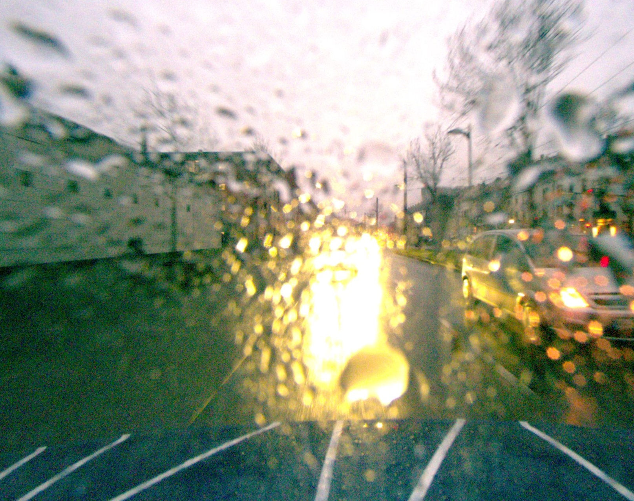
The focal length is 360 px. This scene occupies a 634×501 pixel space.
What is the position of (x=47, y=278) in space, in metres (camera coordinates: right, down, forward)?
(-9.23, 0.97, 13.10)

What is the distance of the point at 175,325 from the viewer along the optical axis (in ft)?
22.6

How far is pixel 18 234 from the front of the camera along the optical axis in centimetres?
1415

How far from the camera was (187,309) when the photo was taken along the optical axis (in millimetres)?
8340

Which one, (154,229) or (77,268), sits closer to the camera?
(77,268)

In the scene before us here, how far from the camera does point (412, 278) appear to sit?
13367 mm

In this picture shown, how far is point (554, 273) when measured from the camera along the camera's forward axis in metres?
5.10

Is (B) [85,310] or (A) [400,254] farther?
(A) [400,254]

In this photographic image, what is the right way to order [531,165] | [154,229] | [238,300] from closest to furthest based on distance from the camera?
[238,300] → [531,165] → [154,229]

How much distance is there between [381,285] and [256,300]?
440 centimetres

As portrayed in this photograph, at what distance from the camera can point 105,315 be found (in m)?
7.57

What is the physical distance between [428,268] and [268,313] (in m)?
10.9

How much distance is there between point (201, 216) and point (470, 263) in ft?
88.5

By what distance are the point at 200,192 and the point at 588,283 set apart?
96.7 feet

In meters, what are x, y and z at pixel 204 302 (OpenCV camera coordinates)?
(-2.77, 1.29, 9.22)

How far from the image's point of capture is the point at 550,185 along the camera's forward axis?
62.7 m

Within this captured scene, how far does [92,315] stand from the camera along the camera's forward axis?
7565 millimetres

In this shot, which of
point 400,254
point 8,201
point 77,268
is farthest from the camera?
point 400,254

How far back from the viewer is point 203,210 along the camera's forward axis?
3122 cm

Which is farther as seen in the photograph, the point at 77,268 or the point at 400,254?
the point at 400,254

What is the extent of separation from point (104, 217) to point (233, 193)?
118 ft

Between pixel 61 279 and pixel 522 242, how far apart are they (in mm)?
14411

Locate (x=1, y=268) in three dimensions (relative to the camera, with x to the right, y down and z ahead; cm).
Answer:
(-1108, 62, 1354)
